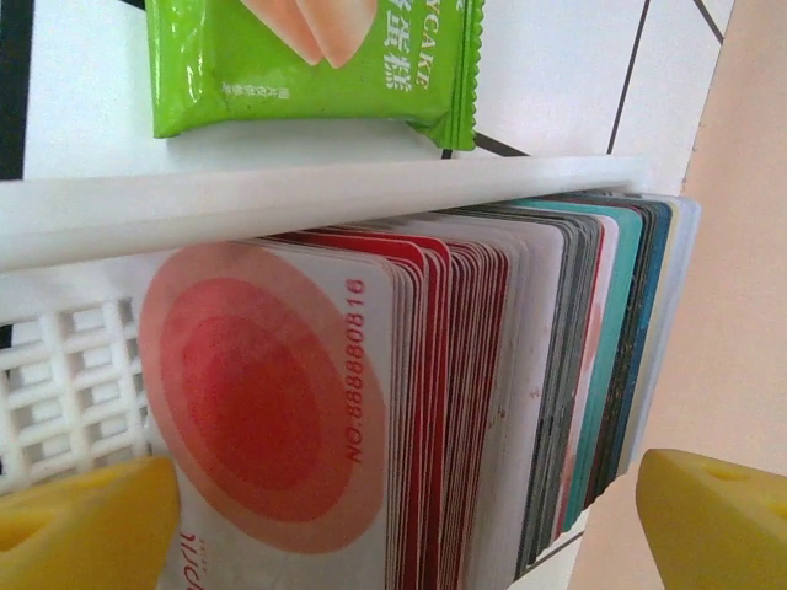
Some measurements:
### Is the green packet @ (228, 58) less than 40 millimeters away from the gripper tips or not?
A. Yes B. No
B. No

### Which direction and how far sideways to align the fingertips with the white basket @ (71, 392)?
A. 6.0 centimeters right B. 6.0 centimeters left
B. 6.0 centimeters left

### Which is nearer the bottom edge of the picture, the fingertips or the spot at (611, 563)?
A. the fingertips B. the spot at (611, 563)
B. the spot at (611, 563)

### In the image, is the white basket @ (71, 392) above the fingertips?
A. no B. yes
B. yes

